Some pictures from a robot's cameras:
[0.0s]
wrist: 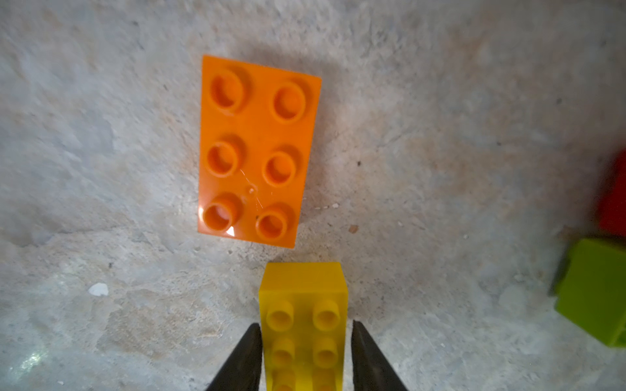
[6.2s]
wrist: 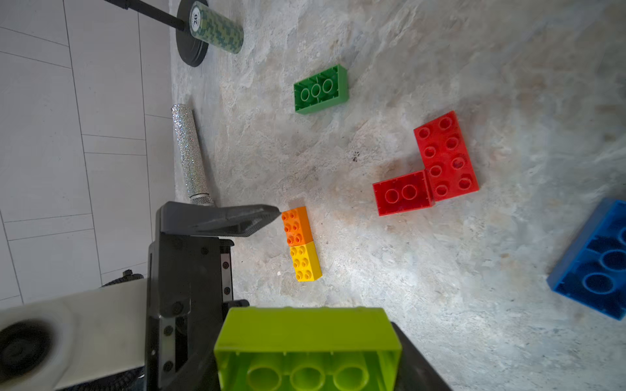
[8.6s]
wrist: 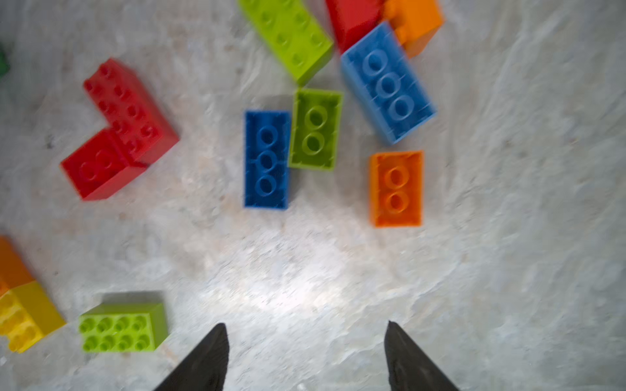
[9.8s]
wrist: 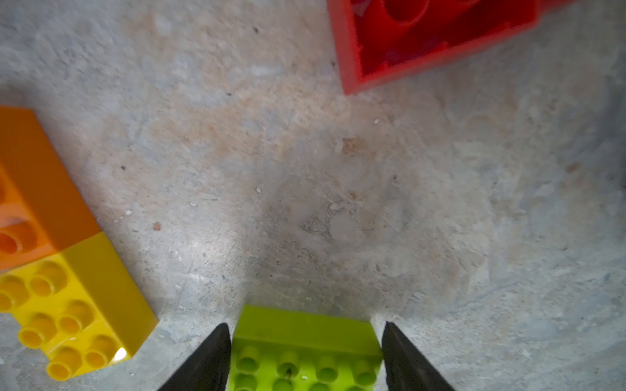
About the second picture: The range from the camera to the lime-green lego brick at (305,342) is 2.7in.
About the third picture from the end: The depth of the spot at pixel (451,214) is 8.1in.
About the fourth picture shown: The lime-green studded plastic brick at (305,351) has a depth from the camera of 3.5in.
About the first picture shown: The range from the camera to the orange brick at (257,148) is 2.6in.
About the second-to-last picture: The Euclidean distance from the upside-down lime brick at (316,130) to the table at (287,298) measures 5.1in.
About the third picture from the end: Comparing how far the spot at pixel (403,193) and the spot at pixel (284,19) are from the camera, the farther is the spot at pixel (284,19).
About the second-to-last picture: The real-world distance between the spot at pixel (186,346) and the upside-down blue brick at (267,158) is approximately 7.0in.
